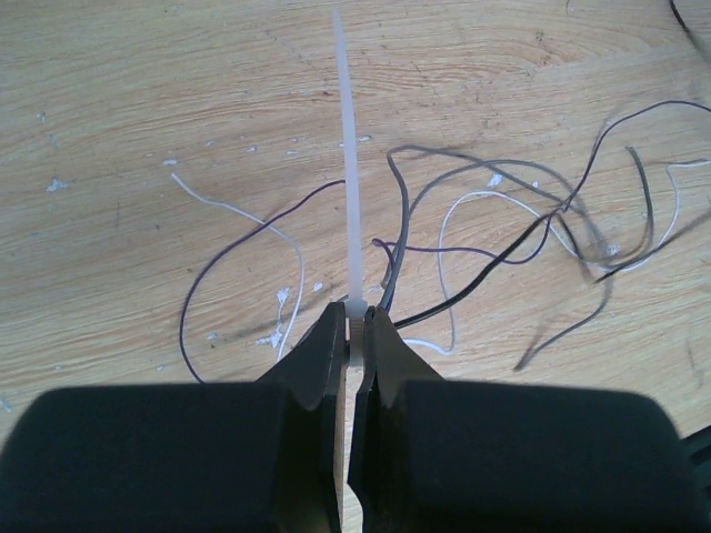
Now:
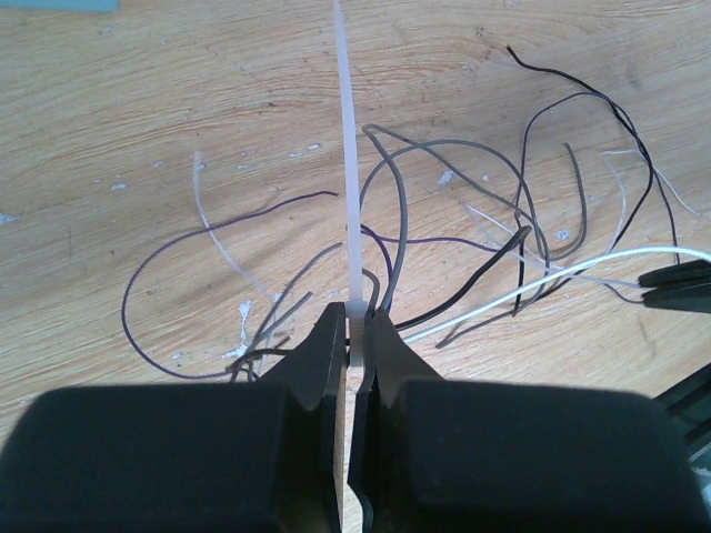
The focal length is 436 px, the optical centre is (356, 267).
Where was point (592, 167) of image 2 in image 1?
[647, 182]
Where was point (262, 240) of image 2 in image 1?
[306, 228]
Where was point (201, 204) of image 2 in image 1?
[248, 187]
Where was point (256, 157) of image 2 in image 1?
[306, 144]
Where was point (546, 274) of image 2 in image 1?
[591, 289]
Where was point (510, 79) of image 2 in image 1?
[567, 86]
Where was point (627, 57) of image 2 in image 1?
[691, 72]
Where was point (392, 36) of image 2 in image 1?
[451, 34]
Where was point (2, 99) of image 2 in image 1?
[68, 69]
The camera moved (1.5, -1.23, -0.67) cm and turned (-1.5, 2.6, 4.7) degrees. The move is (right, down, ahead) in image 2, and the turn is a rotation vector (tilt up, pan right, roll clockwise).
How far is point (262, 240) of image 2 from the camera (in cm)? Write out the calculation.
Match in image 1: (306, 228)
Lens distortion: small
With the camera's turn undone = (306, 228) rotated by (1.5, -2.6, -4.7) degrees = (282, 221)
Parallax in x = 282 − 262 = 20 px
Pixels from centre = 282 − 356 = -74 px
Depth = (focal length × move right − pixels from centre × move ahead) ÷ parallax = (436 × 1.5 − (-74) × (-0.67)) ÷ 20 = (654 − 49.58) ÷ 20 = 604.42 ÷ 20 = 30.2 cm
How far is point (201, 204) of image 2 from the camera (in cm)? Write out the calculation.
Match in image 1: (248, 187)
Lens distortion: small
With the camera's turn undone = (248, 187) rotated by (1.5, -2.6, -4.7) degrees = (219, 184)
Parallax in y = 184 − 204 = -20 px
Pixels from centre = 184 − 267 = -83 px
Depth = (focal length × move down − pixels from centre × move ahead) ÷ parallax = (436 × (-1.23) − (-83) × (-0.67)) ÷ (-20) = (-536.28 − 55.61) ÷ (-20) = -591.89 ÷ (-20) = 29.6 cm
